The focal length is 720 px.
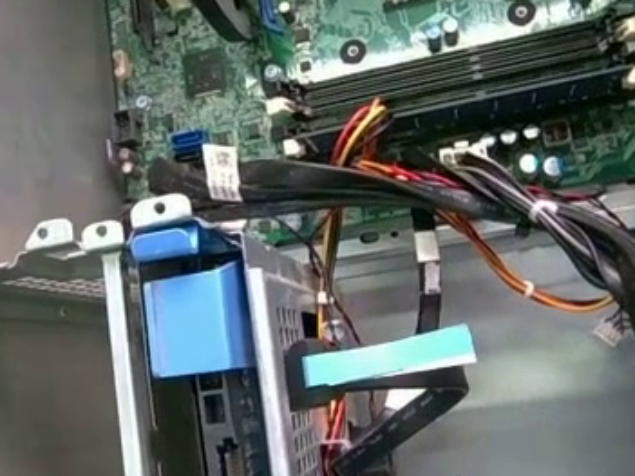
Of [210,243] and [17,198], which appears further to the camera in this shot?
[17,198]

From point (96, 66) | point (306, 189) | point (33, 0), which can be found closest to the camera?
point (306, 189)

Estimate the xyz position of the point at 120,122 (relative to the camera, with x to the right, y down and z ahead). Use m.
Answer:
(-0.095, -0.056, 0.348)

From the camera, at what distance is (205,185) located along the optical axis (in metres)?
0.271

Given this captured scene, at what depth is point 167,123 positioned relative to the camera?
1.144 feet

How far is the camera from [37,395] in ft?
0.821

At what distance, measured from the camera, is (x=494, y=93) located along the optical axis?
0.288m

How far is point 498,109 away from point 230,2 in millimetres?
118

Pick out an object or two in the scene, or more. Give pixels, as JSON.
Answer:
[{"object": "loose black cables", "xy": [578, 238]}]

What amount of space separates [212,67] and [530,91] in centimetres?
14.9

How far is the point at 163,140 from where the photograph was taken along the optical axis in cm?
34.9

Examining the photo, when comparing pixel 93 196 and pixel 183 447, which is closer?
pixel 183 447

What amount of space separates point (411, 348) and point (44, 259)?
116 millimetres

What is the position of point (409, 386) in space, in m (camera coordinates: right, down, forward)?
(0.020, 0.033, 0.159)

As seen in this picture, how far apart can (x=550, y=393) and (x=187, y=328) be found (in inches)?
7.49

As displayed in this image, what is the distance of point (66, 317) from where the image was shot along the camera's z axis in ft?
0.922

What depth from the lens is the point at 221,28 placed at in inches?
12.18

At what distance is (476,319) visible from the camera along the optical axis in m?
0.323
